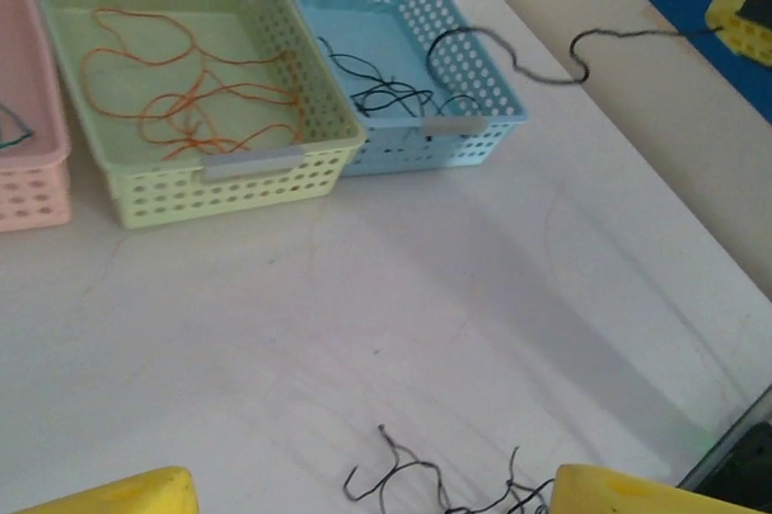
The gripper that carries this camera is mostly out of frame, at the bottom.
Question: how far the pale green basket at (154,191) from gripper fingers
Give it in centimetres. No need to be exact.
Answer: 33 cm

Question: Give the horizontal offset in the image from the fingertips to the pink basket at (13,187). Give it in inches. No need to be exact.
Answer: left 9 in

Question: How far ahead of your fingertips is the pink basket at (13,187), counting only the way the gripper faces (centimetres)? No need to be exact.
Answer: 25 cm

